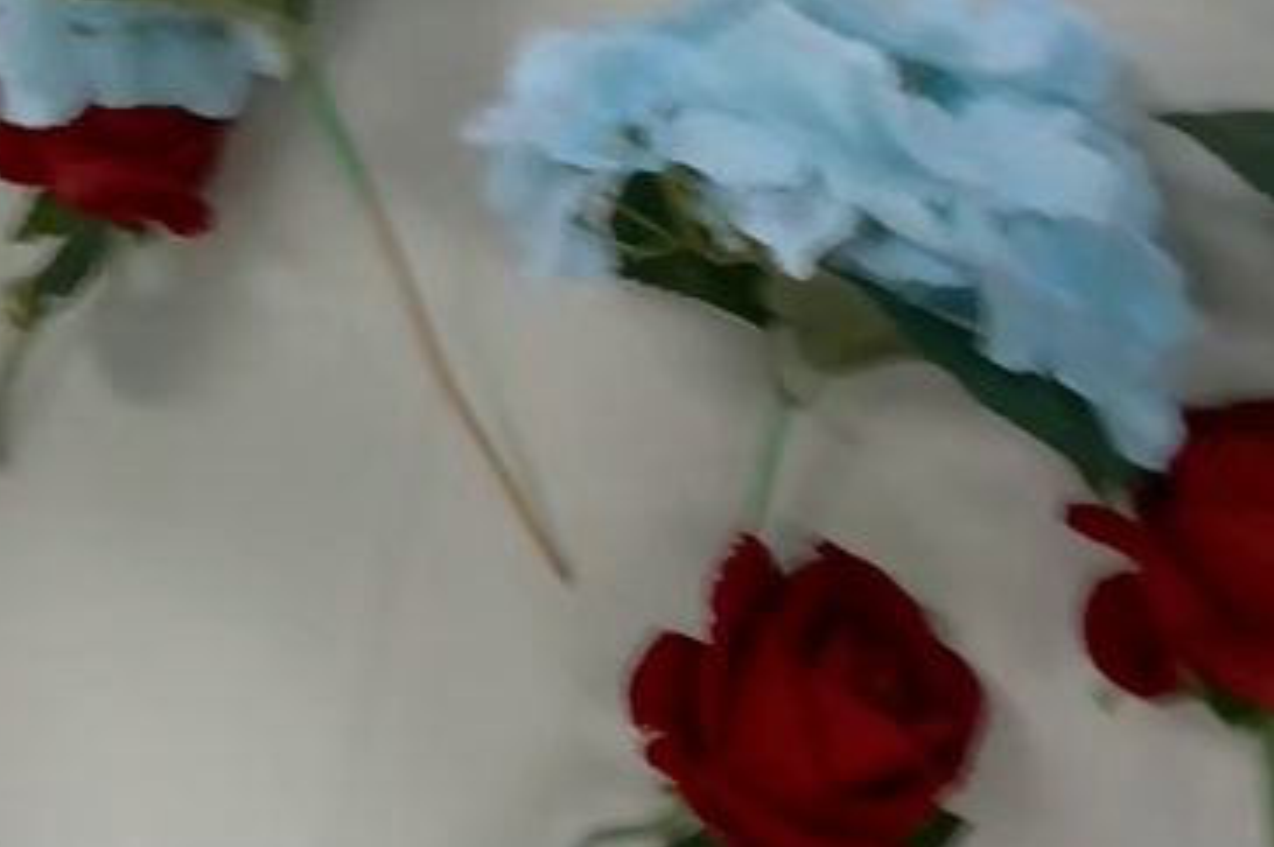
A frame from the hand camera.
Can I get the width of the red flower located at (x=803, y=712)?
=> About 0.079 m
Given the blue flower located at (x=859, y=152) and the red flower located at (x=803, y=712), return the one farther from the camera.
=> The red flower
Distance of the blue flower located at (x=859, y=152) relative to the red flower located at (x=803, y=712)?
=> About 0.134 m
